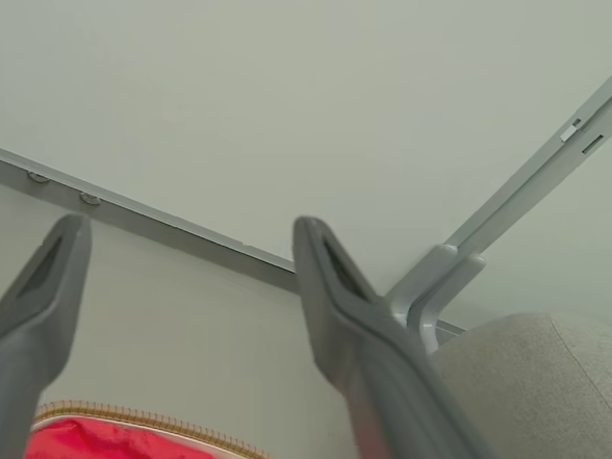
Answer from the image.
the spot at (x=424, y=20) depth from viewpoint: 0.685 m
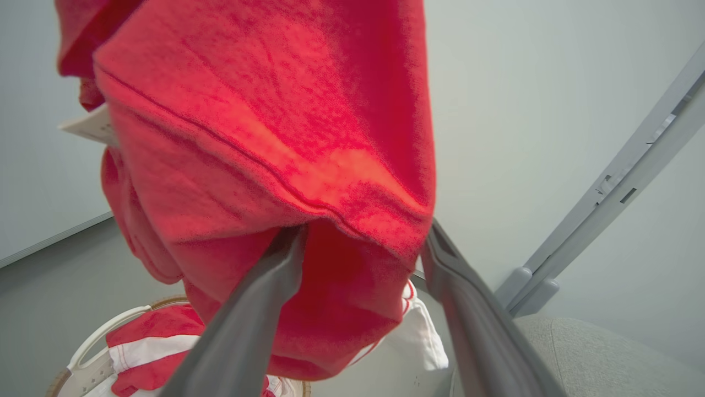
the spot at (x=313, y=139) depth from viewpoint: 0.090 m
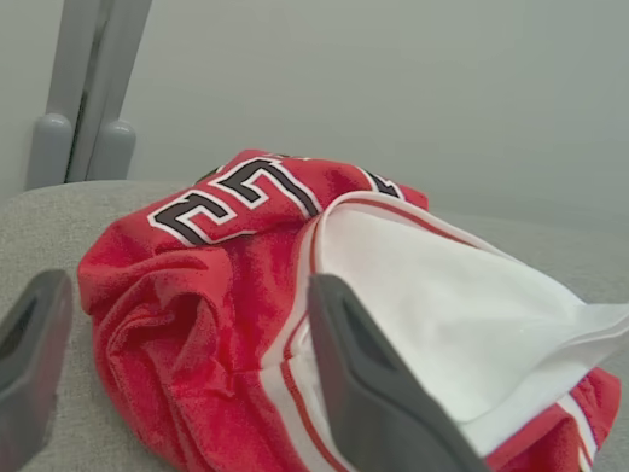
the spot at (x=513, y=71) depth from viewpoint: 0.778 m
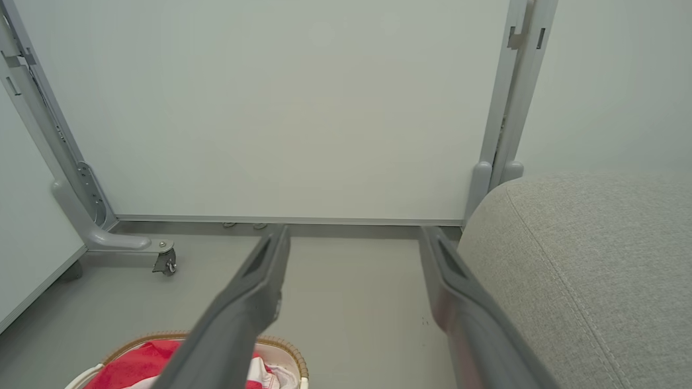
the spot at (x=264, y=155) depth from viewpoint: 0.756 m
